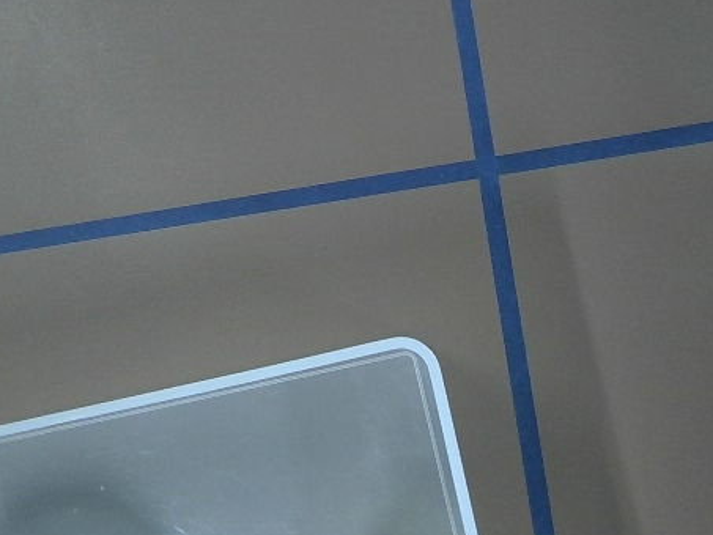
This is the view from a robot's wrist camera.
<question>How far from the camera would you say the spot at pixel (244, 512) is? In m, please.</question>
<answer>0.385m.</answer>
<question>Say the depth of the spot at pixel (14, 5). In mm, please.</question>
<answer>402mm.</answer>
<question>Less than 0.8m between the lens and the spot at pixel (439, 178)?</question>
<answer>Yes.</answer>
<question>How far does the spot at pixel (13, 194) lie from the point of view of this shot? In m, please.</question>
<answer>0.403m.</answer>
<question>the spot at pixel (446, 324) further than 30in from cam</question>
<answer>No.</answer>
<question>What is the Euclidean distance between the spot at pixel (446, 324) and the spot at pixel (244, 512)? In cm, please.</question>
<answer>14.2cm.</answer>
